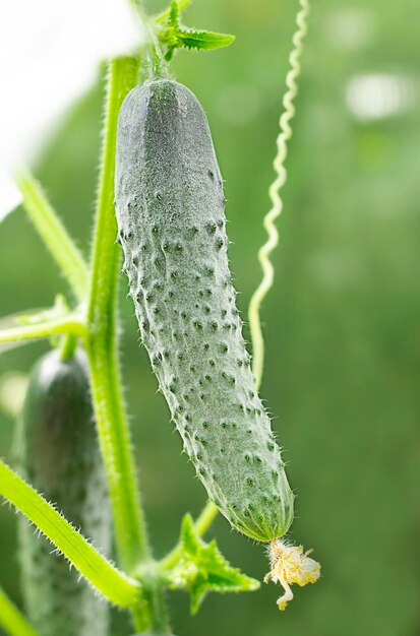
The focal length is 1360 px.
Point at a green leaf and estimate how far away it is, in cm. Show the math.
Position in the image: (204, 569)
Edges: (181, 548), (241, 591)
Apparent span = √((241 - 181)² + (591 - 548)²) = 74 px
Physical span ≈ 2.3 cm
Depth = focal length × physical span / apparent span = 1360 × 2.3 / 74 = 42.3 cm
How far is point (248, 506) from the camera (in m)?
0.324
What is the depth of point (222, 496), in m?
0.329
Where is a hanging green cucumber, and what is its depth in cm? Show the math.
Position in the image: (193, 303)
Edges: (144, 83), (250, 534)
Apparent span = √((250 - 144)² + (534 - 83)²) = 463 px
Physical span ≈ 11.6 cm
Depth = focal length × physical span / apparent span = 1360 × 11.6 / 463 = 34.1 cm
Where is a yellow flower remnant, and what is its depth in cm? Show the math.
Position in the image: (291, 568)
Edges: (285, 543), (285, 609)
Apparent span = 609 - 543 = 66 px
Physical span ≈ 1.7 cm
Depth = focal length × physical span / apparent span = 1360 × 1.7 / 66 = 35.0 cm
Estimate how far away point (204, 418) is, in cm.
33.2
